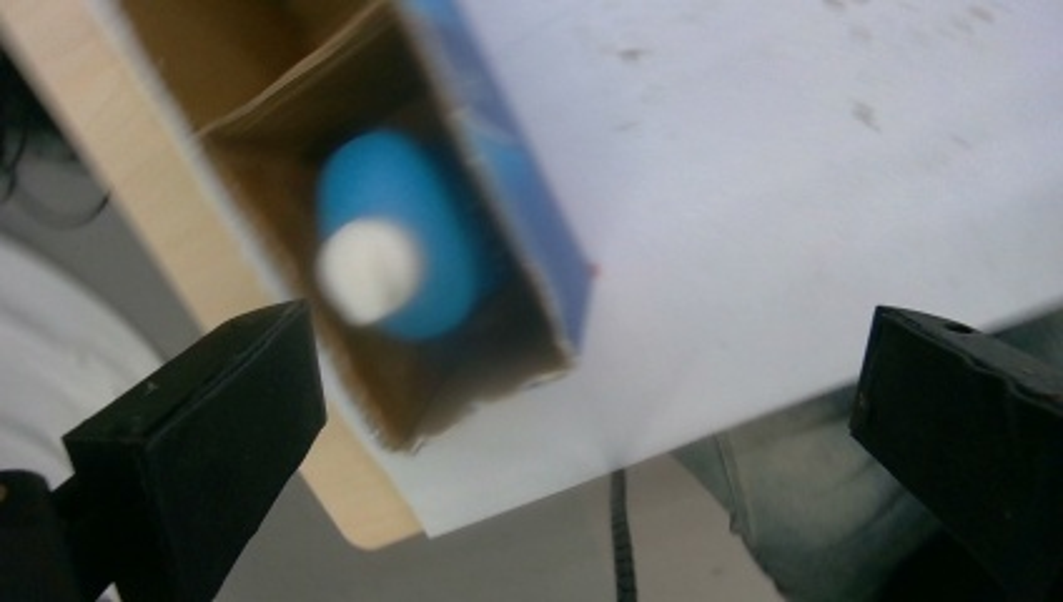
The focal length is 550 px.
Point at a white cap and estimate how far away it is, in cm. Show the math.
Location: (369, 267)
Edge pixels: (328, 299), (412, 236)
Span in pixels = √((412 - 328)² + (299 - 236)²) = 105 px
Actual span ≈ 3.5 cm
Depth = focal length · actual span / span in pixels = 550 · 3.5 / 105 = 18.3 cm
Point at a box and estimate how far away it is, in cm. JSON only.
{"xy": [289, 73], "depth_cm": 20.5}
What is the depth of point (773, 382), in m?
0.38
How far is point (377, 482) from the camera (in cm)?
45.1
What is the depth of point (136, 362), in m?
1.10
